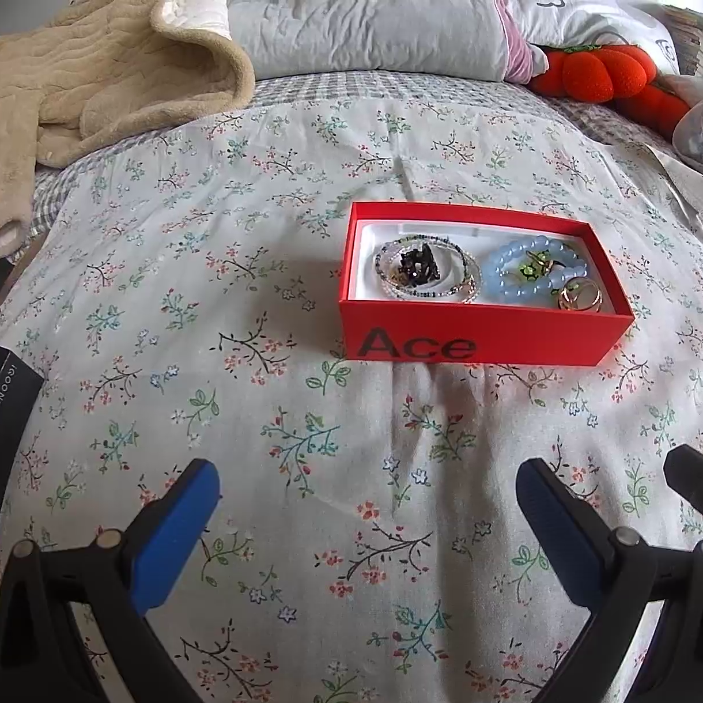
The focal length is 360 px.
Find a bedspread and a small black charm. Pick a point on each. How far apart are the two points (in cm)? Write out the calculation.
Bedspread: at (366, 560), depth ≈ 16.3 cm
Small black charm: at (416, 264), depth ≈ 20.9 cm
Gap in the image plane ≈ 16.5 cm
Depth gap = 20.9 - 16.3 = 4.6 cm
Total distance = √(gap in the image plane² + depth gap²) = √(16.5² + 4.6²) = 17.1 cm
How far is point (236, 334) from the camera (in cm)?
23.4
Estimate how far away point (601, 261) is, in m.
0.20
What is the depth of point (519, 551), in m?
0.15
